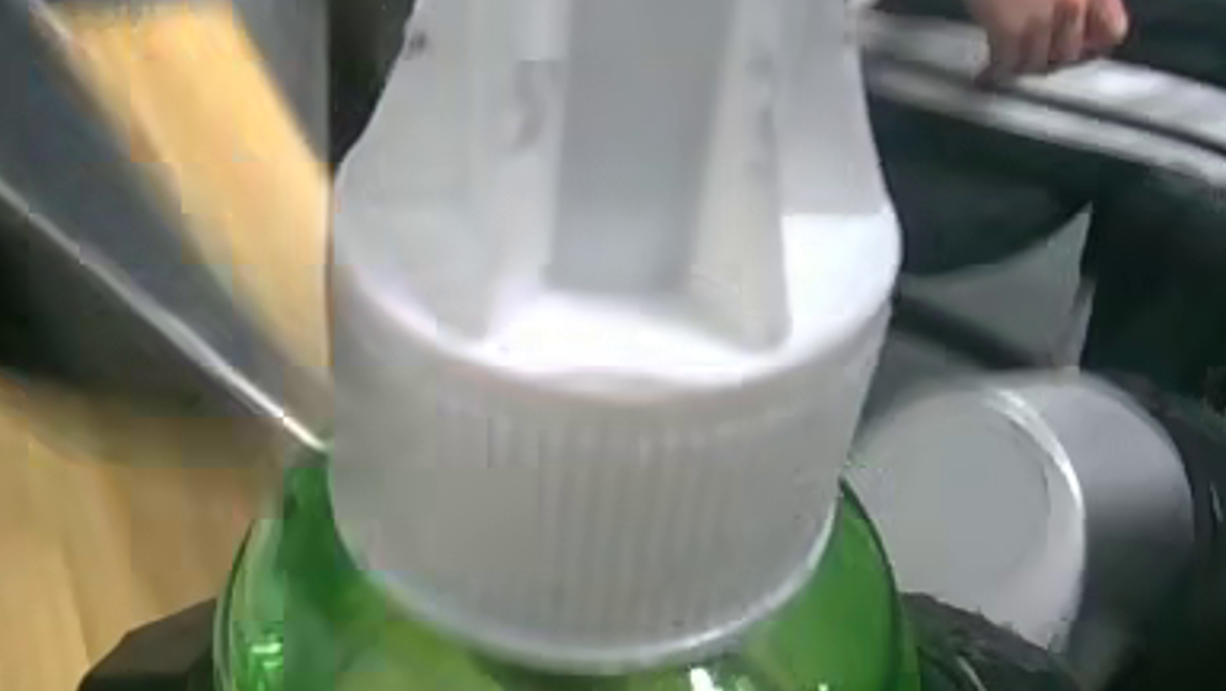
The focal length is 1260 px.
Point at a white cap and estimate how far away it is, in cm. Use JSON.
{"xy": [616, 240], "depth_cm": 5.5}
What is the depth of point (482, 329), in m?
0.055
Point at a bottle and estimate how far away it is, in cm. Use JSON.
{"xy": [568, 663], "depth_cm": 5.9}
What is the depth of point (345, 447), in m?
0.062
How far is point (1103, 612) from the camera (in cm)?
30.1
